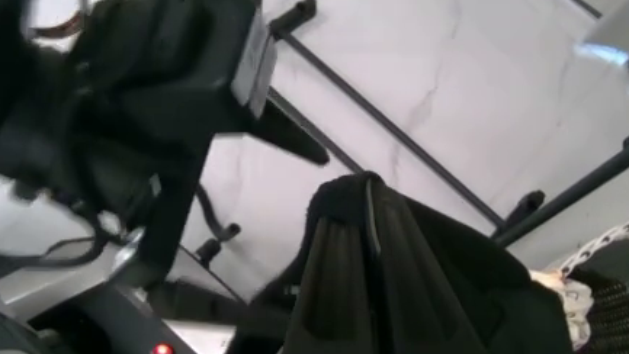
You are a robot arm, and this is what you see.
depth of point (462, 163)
Close to 111.2 cm.
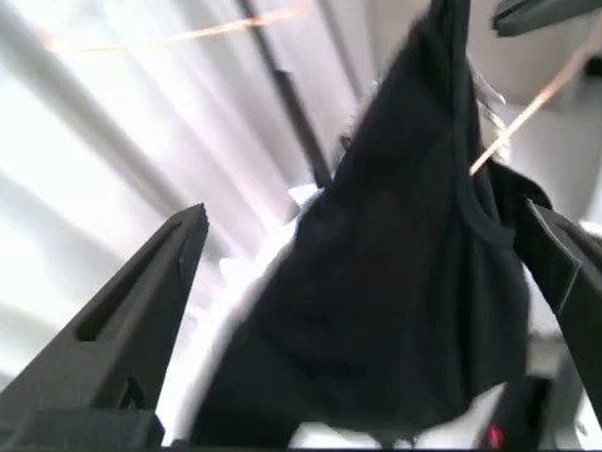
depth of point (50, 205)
Close to 97.1 cm.
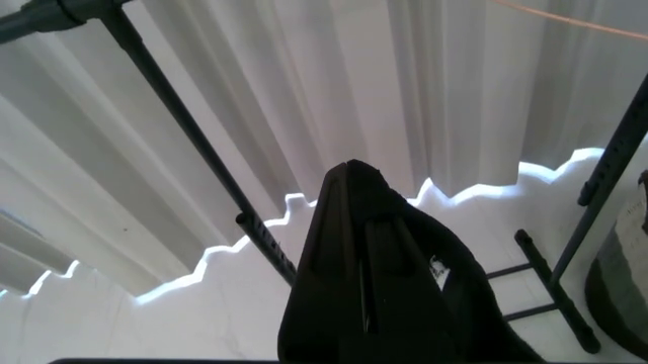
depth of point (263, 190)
Close to 130.8 cm.
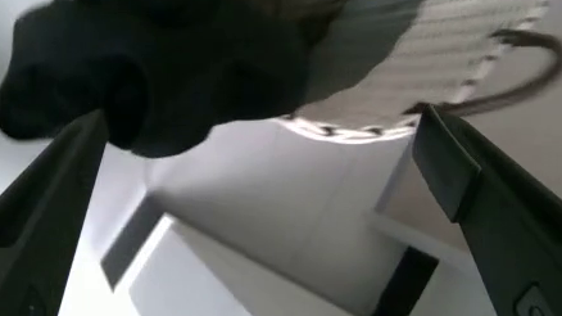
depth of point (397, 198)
Close to 110.3 cm.
